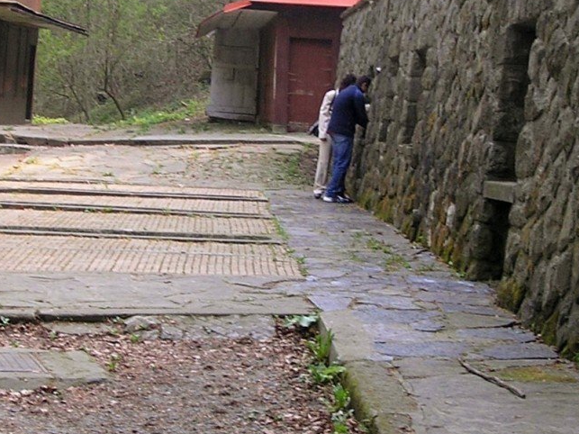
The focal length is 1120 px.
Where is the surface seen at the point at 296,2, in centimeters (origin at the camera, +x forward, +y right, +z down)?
(2500, 17, -482)

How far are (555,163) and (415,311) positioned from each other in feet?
4.84

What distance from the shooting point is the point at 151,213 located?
1362cm

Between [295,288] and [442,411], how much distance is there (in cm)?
343

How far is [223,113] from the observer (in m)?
28.6

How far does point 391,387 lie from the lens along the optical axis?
578 cm

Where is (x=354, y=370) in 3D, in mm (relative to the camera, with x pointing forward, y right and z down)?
(6139, 354, 832)

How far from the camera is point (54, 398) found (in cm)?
593

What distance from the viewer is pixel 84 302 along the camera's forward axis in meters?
7.94

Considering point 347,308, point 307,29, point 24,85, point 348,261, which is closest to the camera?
point 347,308

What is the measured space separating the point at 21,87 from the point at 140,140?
8623mm

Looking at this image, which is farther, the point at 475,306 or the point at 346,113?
the point at 346,113

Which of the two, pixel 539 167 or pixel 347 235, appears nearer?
pixel 539 167

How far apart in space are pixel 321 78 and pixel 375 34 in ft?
35.2

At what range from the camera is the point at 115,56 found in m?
33.4

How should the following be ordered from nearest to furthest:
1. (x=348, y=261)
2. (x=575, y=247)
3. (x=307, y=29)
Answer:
(x=575, y=247) < (x=348, y=261) < (x=307, y=29)

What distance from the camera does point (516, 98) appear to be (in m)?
9.28

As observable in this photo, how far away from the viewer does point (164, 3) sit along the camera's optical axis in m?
33.1

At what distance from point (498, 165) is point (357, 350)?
324cm

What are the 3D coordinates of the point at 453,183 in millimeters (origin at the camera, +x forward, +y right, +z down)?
(10567, 1550, -321)

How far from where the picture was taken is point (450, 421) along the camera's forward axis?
5.25 m

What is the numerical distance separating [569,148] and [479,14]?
3.28 metres

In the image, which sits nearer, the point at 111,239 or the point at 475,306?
the point at 475,306
